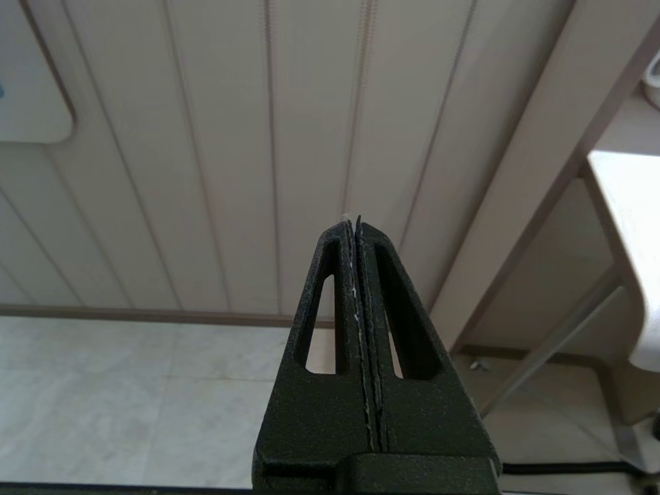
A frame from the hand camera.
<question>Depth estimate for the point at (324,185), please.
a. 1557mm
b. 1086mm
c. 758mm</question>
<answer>c. 758mm</answer>
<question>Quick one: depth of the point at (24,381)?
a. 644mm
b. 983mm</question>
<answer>b. 983mm</answer>
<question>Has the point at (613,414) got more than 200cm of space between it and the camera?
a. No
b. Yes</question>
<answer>a. No</answer>
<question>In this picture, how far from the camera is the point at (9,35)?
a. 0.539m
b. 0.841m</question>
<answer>a. 0.539m</answer>
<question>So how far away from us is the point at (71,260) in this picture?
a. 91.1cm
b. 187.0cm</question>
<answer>a. 91.1cm</answer>
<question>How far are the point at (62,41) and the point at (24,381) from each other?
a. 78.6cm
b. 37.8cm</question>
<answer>a. 78.6cm</answer>
